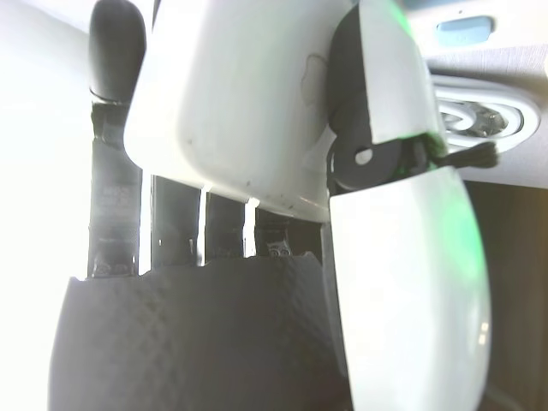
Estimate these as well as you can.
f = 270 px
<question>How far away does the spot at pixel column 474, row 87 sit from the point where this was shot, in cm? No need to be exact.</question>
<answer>The camera is 16 cm from the spot at pixel column 474, row 87.</answer>
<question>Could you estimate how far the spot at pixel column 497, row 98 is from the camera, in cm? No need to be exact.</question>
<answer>Somewhere near 16 cm.</answer>
